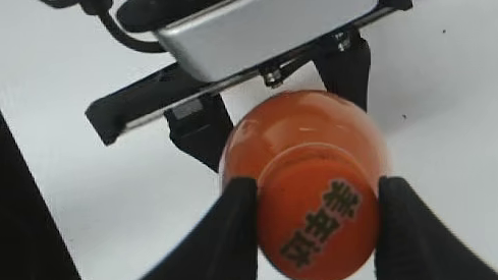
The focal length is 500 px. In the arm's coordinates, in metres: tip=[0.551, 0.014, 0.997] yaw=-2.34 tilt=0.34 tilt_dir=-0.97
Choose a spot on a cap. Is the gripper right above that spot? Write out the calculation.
Cap: pixel (317, 226)
Spot straight below the gripper: (319, 217)
Offset right in the image ≈ -0.001 m
Offset up in the image ≈ 0.001 m
Image right, in the arm's axes = (cos(yaw), sin(yaw)) = (cos(-2.34), sin(-2.34)) = (-0.696, -0.718)
Image up, in the arm's axes = (-sin(yaw), cos(yaw)) = (0.718, -0.696)
Move = offset right · image right + offset up · image up = -0.001 · (-0.696, -0.718) + 0.001 · (0.718, -0.696) = (0.001, 0.000) m
New position = tip + move = (0.551, 0.014) + (0.001, 0.000) = (0.552, 0.014) m
Distance to move = √(0.001² + 0.000²) = 0.001 m
Lined up (within 0.02 m)? 0.001 < 0.02, so yes
